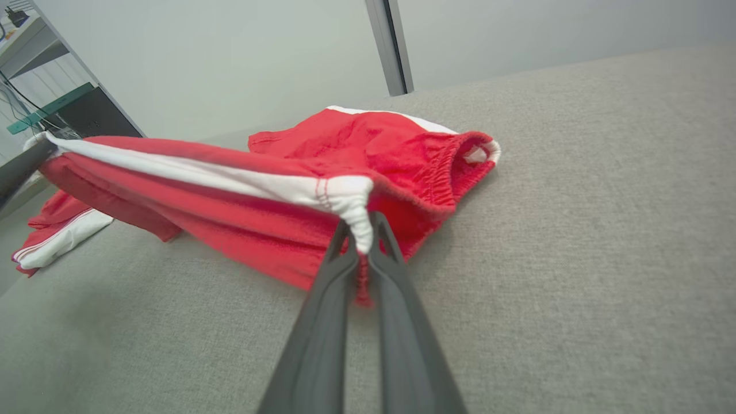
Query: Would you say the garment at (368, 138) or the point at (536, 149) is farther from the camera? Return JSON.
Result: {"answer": "garment at (368, 138)"}
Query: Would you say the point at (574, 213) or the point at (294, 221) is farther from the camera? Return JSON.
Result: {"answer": "point at (574, 213)"}
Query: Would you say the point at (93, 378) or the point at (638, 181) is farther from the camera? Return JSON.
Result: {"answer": "point at (93, 378)"}
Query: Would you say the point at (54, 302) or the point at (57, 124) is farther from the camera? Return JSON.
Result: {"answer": "point at (57, 124)"}
